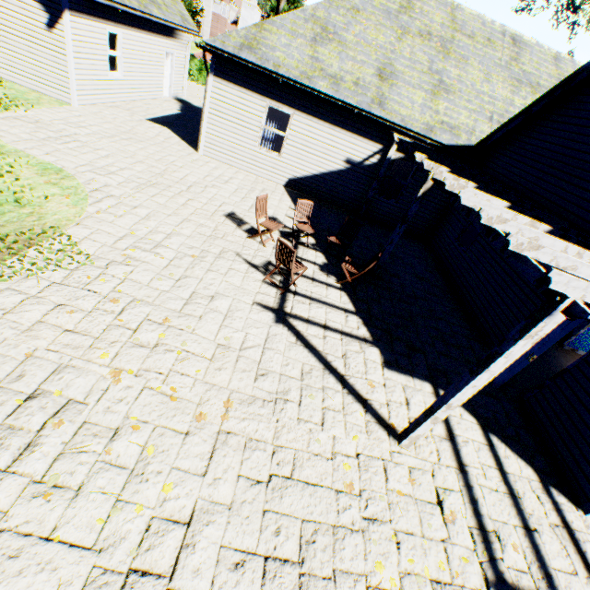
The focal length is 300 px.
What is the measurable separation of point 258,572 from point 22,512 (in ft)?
7.39

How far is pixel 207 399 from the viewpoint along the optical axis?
4062 mm

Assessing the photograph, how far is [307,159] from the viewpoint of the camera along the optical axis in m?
11.3

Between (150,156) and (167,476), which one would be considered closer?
(167,476)

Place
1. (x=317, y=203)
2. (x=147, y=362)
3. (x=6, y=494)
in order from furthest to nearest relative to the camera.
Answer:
1. (x=317, y=203)
2. (x=147, y=362)
3. (x=6, y=494)

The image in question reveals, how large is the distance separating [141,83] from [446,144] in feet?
47.4

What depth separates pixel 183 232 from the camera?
23.1 feet

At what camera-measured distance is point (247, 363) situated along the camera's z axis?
15.6 ft

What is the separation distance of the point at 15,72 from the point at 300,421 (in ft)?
51.4

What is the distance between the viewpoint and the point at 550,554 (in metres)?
3.98

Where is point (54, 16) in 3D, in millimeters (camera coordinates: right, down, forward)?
(-7867, -9136, 9664)

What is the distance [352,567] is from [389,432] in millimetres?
1861

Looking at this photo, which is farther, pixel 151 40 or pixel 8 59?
pixel 151 40

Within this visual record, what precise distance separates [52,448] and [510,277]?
9.52 m

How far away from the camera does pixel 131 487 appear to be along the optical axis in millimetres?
3066

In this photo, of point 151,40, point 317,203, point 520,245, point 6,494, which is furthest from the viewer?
point 151,40

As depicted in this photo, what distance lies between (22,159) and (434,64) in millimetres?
13608

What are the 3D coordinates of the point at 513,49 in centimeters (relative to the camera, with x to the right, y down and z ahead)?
(893, -1007, 1209)

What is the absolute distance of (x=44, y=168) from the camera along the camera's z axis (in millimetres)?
7191

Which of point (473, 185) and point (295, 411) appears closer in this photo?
point (295, 411)

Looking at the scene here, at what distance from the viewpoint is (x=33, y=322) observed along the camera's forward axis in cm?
409

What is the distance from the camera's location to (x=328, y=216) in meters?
11.1

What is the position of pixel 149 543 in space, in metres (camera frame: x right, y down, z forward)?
(-1.37, 2.35, 2.79)
